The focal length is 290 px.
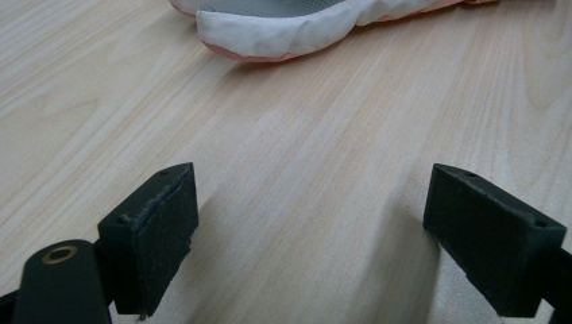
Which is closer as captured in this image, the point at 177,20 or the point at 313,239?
the point at 313,239

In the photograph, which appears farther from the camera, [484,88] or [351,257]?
[484,88]

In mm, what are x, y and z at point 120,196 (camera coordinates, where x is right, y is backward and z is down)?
(-62, -108, 13)

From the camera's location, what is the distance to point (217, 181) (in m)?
0.112

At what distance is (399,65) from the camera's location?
0.459ft

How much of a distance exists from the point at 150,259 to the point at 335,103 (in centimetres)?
9.5

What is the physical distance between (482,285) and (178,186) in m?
0.079

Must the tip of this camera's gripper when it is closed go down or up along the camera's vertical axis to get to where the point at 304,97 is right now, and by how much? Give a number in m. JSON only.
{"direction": "up", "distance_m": 0.036}

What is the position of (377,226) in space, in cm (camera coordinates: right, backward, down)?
(3.2, -10.4, 2.3)

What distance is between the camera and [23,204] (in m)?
0.107

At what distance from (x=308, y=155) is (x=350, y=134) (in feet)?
0.067

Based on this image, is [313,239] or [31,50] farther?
[31,50]

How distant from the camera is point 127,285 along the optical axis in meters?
0.062

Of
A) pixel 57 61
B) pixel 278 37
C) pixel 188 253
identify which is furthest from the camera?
pixel 57 61

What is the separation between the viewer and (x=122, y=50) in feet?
0.473

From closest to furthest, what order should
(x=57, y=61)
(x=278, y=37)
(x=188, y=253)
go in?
(x=188, y=253)
(x=278, y=37)
(x=57, y=61)

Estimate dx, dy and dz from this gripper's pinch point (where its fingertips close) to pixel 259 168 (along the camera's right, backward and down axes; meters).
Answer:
(-0.020, -0.001, -0.005)

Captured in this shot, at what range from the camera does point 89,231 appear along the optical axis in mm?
102

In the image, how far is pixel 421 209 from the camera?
0.107 metres

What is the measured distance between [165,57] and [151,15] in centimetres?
3.5

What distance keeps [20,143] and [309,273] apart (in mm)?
127

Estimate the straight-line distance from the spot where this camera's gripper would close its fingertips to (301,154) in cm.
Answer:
1.2

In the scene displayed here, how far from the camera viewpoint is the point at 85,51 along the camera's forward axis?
0.472 ft

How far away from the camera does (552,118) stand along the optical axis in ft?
0.412

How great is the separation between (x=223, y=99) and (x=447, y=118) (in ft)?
0.321

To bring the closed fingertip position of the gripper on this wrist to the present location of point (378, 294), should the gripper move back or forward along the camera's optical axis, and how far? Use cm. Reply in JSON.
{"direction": "back", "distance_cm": 2.0}

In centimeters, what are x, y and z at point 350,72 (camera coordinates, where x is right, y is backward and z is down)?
(3.0, -13.8, -4.2)
